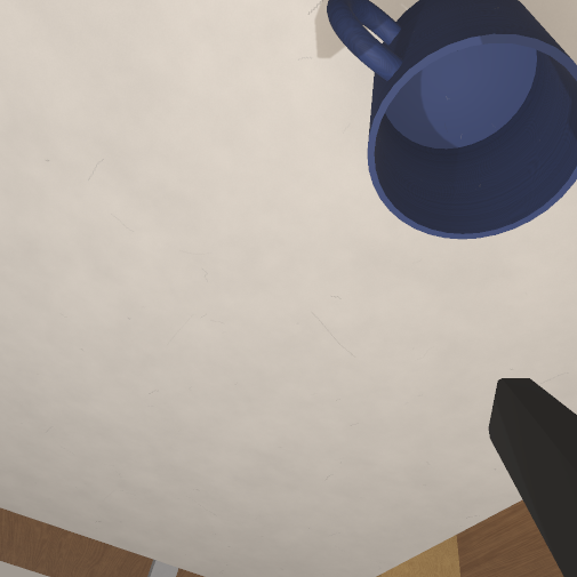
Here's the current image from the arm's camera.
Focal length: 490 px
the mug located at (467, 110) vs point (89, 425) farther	point (89, 425)
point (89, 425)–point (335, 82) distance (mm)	488
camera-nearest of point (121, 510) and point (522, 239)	point (522, 239)
